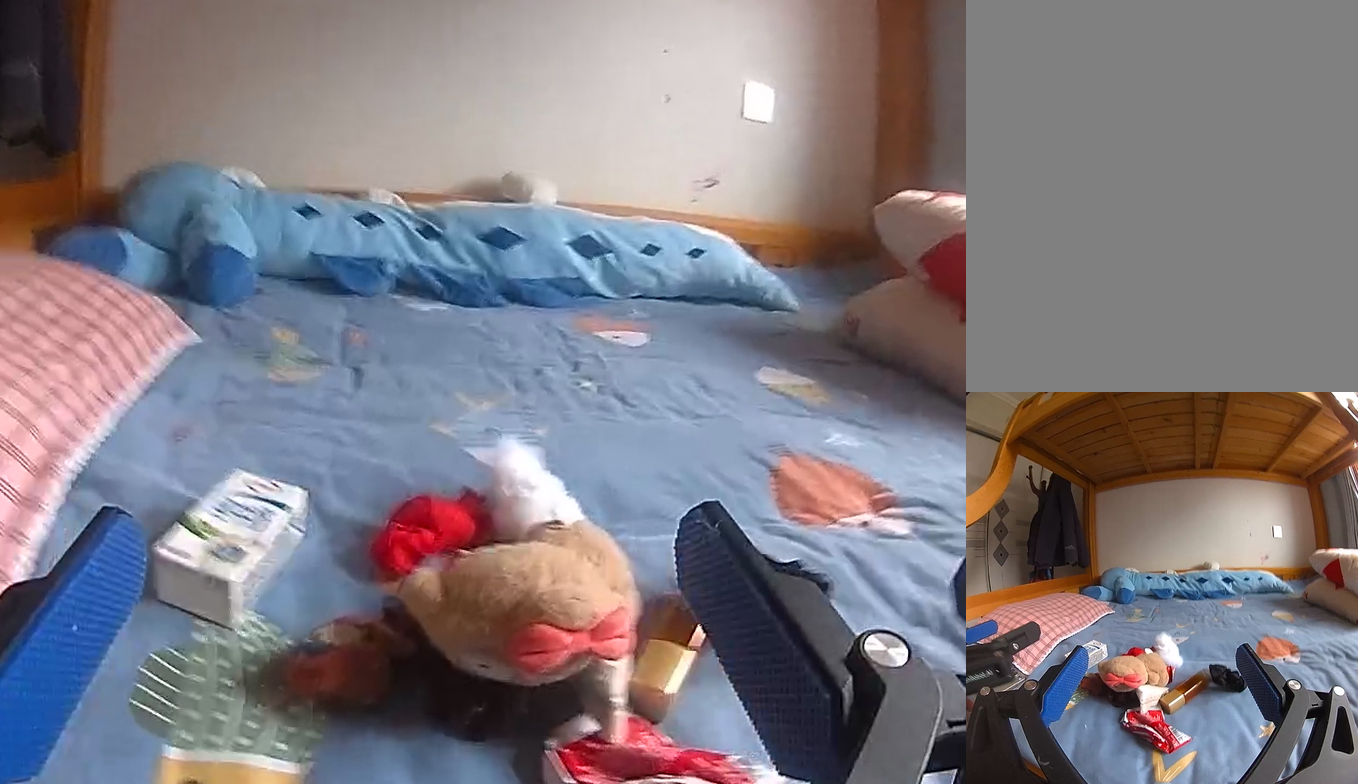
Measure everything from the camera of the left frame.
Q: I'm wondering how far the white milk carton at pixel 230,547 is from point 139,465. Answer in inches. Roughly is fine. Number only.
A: 7
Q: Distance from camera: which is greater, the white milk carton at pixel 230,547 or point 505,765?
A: white milk carton at pixel 230,547
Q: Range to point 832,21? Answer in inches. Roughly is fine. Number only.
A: 55
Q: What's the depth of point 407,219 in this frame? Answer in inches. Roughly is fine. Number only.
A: 48
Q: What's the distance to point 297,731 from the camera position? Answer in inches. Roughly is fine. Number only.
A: 11
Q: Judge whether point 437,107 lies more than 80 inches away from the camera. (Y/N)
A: N
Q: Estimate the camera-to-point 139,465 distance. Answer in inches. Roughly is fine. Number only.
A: 19
